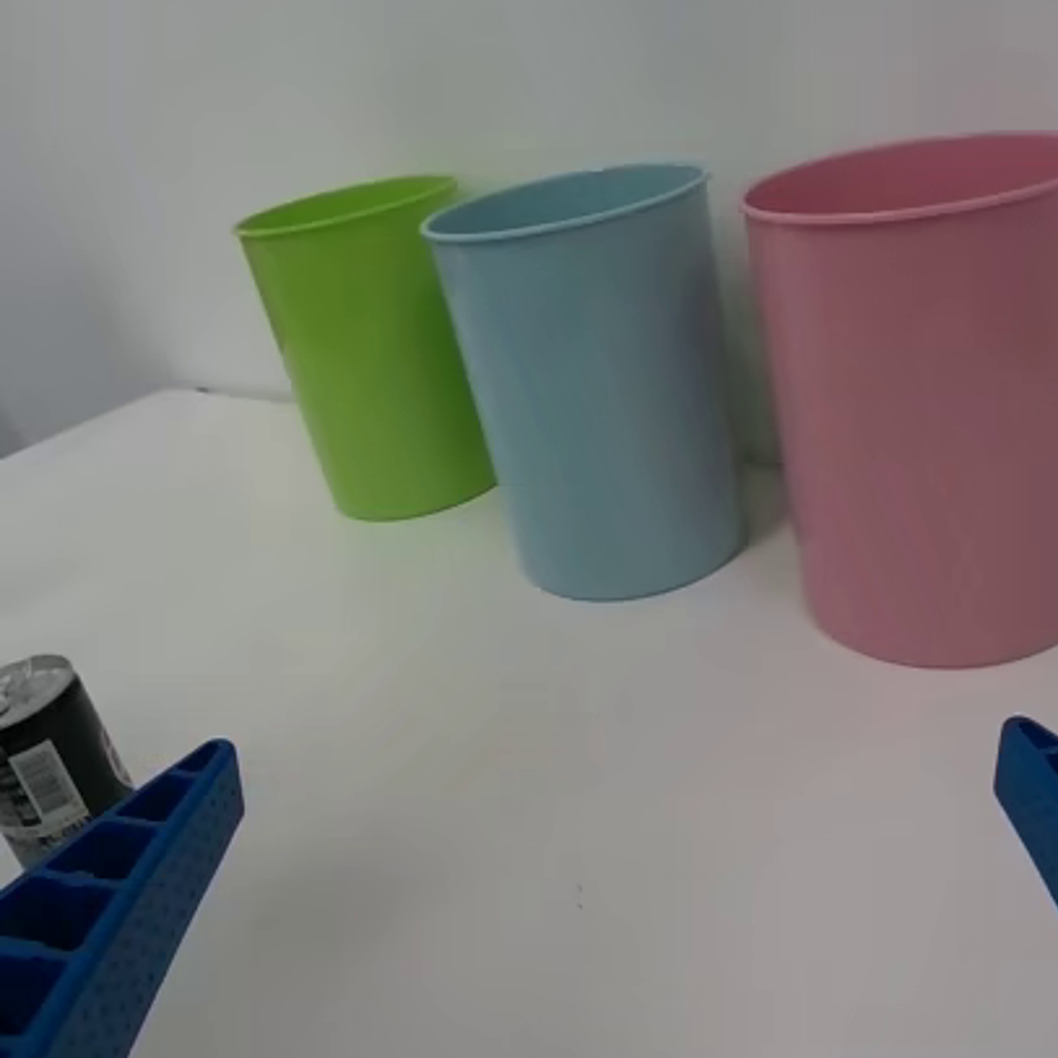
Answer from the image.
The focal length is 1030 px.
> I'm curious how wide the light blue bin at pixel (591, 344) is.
approx. 13.8 centimeters
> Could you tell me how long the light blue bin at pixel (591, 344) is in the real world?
approx. 26.4 centimeters
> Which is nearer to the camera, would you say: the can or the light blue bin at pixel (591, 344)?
the can
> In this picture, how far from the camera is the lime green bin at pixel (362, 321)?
approx. 69.3 centimeters
